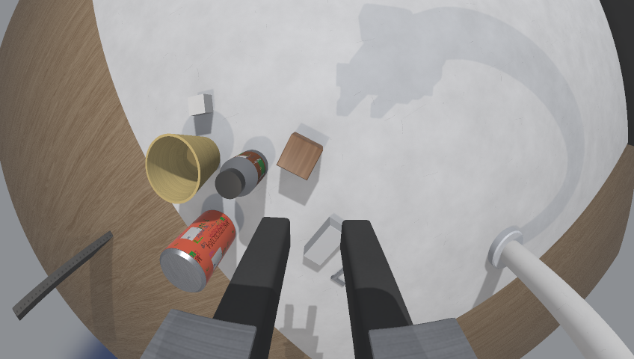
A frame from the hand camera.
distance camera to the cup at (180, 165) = 0.288m.
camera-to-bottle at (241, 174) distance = 0.229m.
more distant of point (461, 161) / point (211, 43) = Point (461, 161).
